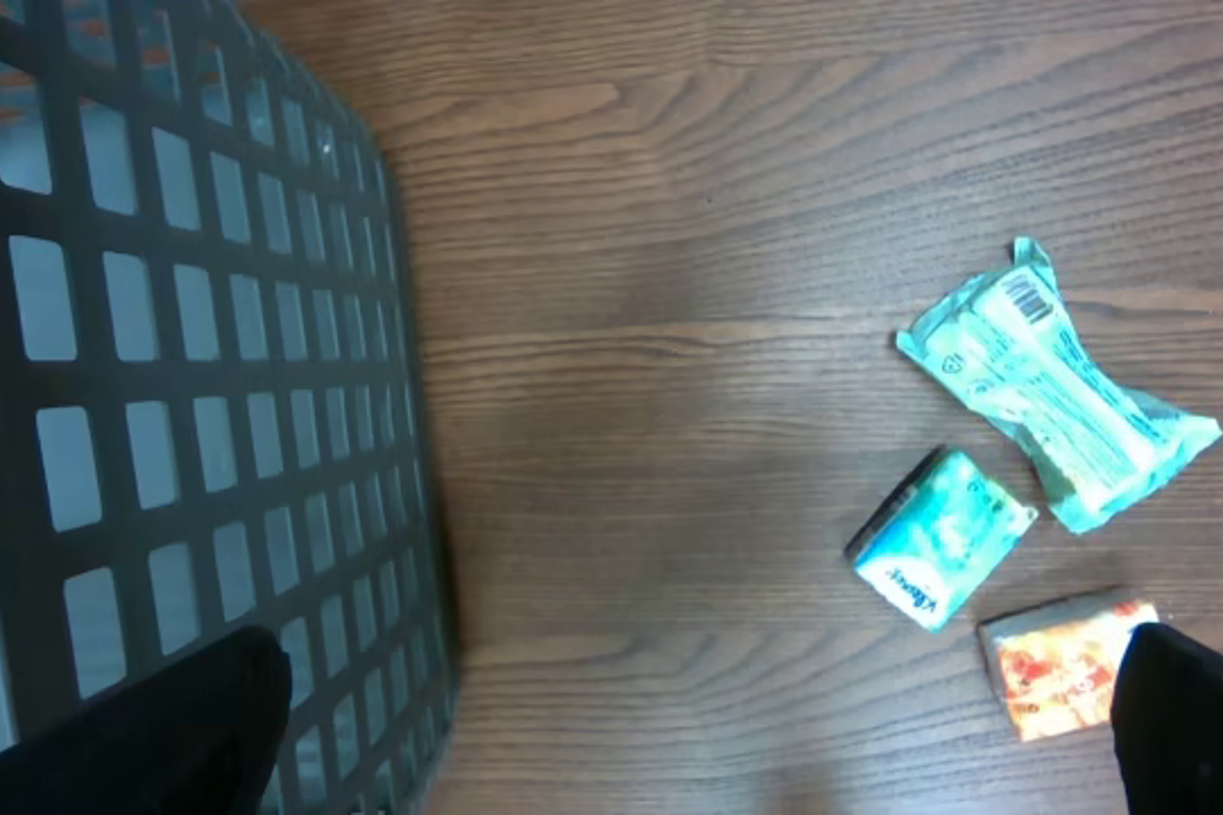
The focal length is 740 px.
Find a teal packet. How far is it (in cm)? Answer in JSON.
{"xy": [1108, 440], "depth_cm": 32.0}
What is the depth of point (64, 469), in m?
0.147
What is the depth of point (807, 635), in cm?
37.9
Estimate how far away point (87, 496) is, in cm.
15.1
